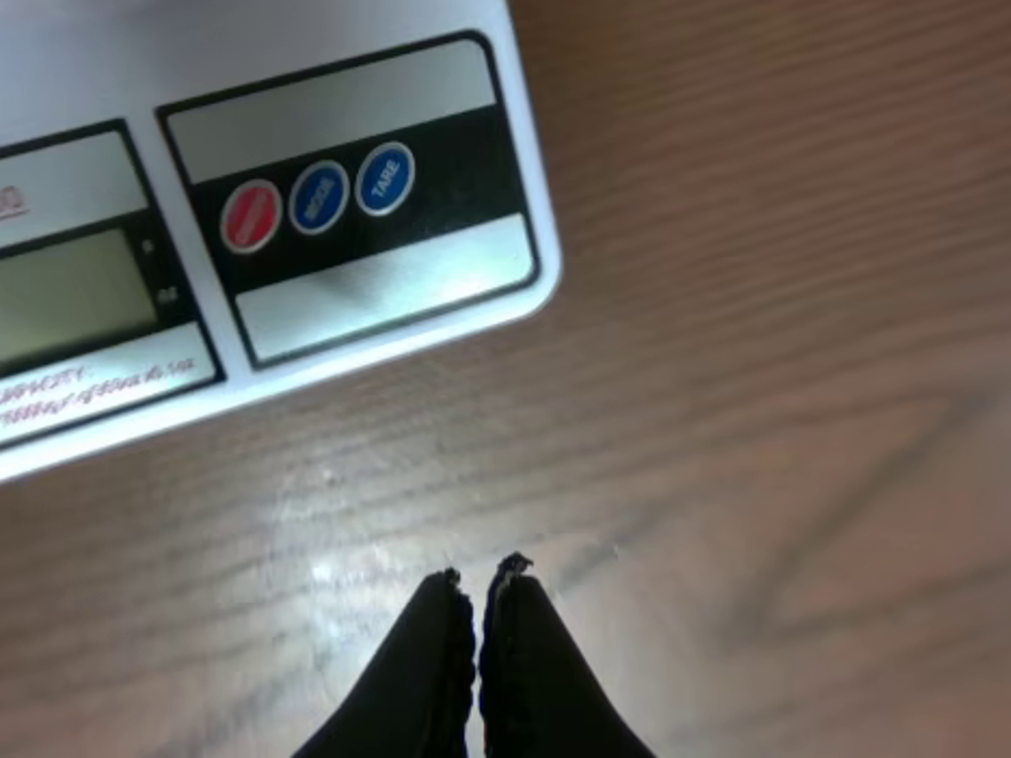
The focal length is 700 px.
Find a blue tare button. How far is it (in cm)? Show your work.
Location: (318, 197)
Edges: (319, 163), (319, 232)
Apparent span = 232 - 163 = 69 px
Actual span ~ 1.4 cm
Distance = focal length * actual span / apparent span = 700 * 1.4 / 69 = 14.2 cm
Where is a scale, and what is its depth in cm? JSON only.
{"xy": [156, 208], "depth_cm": 13.8}
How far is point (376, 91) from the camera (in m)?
0.141
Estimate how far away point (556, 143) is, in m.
0.171
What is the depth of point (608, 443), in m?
0.187
